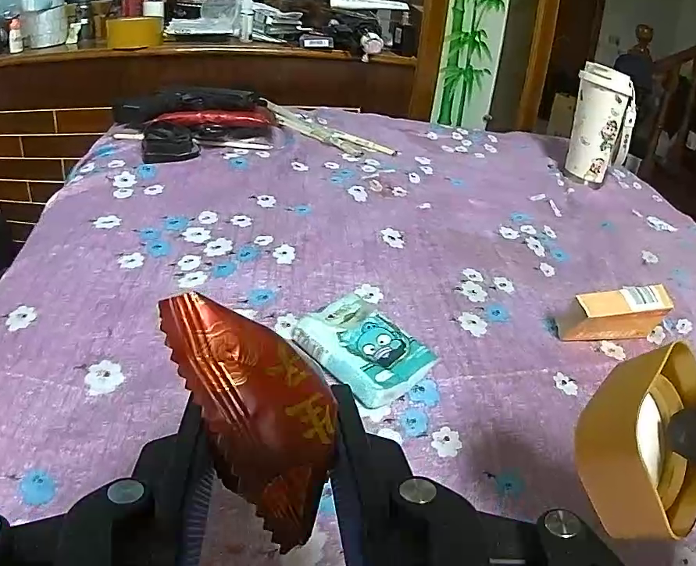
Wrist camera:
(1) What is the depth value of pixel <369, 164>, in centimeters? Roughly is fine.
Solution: 58 centimeters.
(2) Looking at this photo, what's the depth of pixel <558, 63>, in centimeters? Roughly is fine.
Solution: 394 centimeters.
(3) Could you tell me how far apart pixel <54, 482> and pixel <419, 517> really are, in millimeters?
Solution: 195 millimeters.
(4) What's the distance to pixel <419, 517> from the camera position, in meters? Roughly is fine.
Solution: 0.07 meters.
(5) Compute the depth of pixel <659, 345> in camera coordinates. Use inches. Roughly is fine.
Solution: 14 inches.
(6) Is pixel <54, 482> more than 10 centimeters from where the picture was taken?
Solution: Yes.
